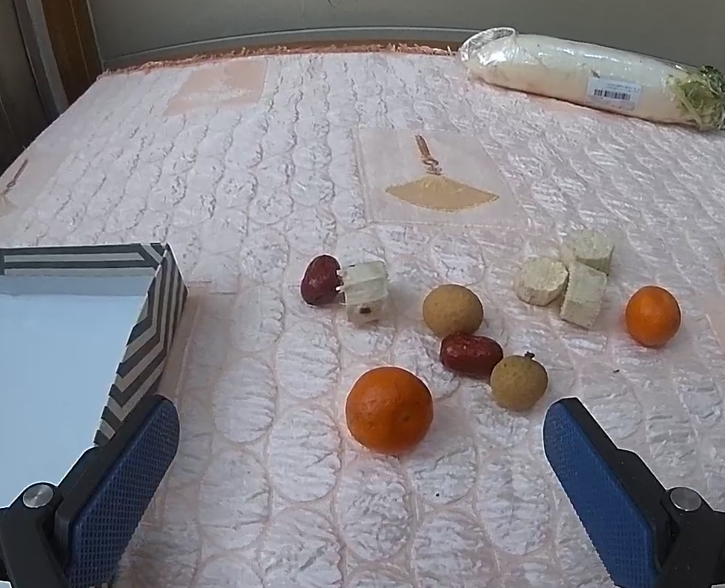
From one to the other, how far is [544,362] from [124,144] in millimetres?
386

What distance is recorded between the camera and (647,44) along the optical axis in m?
0.623

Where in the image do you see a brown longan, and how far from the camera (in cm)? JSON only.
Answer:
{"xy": [517, 383], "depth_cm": 17.8}

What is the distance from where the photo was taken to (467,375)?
202 mm

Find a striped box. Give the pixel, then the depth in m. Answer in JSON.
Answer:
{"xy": [145, 316], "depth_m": 0.183}

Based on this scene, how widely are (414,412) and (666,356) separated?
0.149 meters

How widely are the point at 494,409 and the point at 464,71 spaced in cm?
41.7

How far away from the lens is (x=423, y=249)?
0.261 metres

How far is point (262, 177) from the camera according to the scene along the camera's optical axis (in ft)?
1.033

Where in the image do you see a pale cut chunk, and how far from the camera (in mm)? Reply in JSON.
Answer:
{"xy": [368, 289], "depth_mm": 210}

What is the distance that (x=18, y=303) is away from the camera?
0.746 ft

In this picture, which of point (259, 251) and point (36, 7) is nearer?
point (259, 251)

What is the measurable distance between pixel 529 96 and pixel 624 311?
11.58 inches

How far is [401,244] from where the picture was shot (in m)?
0.262

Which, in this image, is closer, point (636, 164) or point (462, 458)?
point (462, 458)

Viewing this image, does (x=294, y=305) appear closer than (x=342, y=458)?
No

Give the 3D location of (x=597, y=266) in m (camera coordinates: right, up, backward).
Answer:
(0.134, 0.015, -0.235)

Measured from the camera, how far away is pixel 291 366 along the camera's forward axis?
20.5 cm

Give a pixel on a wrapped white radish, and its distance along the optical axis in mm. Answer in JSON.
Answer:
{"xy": [590, 75], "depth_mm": 378}

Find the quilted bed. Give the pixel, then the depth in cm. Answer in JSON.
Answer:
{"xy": [293, 168], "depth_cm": 32.3}

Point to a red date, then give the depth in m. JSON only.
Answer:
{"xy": [469, 353], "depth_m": 0.193}

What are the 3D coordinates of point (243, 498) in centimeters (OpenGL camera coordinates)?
(-4.6, -8.0, -16.2)

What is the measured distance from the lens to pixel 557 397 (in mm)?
191
